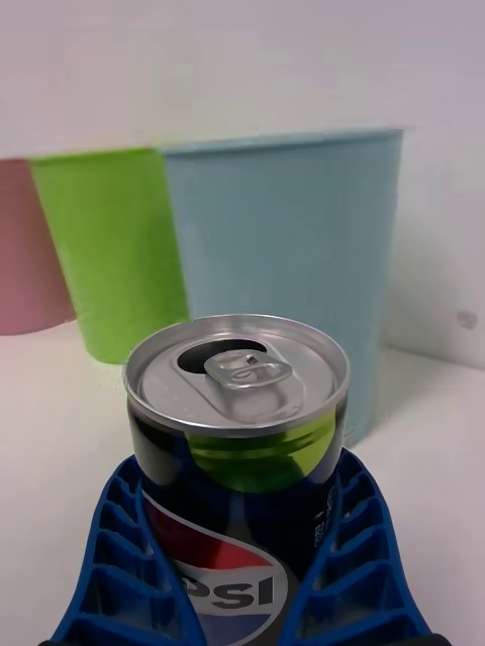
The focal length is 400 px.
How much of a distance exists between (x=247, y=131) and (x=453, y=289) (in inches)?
10.65

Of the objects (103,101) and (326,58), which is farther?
(103,101)

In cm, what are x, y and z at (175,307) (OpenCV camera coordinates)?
(-6.9, -2.0, 43.5)

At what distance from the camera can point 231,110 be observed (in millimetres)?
435

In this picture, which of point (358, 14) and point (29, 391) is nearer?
point (358, 14)

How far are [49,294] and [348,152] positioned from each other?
46.1cm

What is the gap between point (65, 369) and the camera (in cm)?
44.8

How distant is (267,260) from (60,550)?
0.221m

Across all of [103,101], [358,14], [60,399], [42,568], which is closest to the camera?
[42,568]

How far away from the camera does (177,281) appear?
425 mm

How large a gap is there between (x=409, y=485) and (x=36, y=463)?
0.932 feet

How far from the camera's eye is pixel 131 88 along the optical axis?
1.667 feet

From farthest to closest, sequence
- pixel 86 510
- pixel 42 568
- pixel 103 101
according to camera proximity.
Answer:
pixel 103 101 > pixel 86 510 > pixel 42 568

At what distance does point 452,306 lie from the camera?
37.7 centimetres

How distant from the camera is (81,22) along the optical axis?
0.516m

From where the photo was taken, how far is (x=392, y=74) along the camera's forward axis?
333 millimetres

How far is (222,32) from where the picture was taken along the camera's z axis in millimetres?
408

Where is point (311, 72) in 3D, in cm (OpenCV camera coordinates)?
(6.9, -24.0, 37.1)

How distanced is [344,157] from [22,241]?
44.2cm

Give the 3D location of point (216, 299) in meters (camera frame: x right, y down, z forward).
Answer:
(-0.014, -0.017, 0.253)

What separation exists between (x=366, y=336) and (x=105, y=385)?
27.3 centimetres

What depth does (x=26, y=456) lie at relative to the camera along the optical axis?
32.6 cm

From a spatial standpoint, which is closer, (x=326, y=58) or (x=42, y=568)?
(x=42, y=568)
